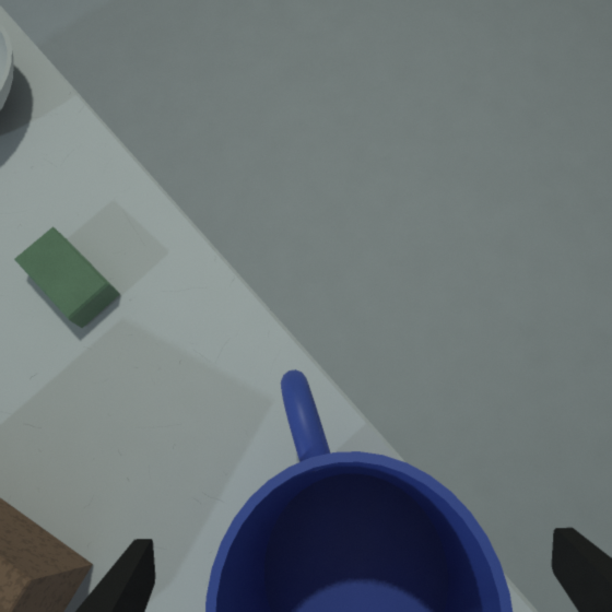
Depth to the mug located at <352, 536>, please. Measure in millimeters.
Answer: 212 mm
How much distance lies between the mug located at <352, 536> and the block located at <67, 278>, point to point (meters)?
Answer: 0.189 m
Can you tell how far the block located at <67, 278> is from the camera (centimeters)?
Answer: 25.7 cm
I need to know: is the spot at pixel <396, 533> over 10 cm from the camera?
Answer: yes
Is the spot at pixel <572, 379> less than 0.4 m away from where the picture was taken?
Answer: no
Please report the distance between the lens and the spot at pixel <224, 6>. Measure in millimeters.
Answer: 1378 mm
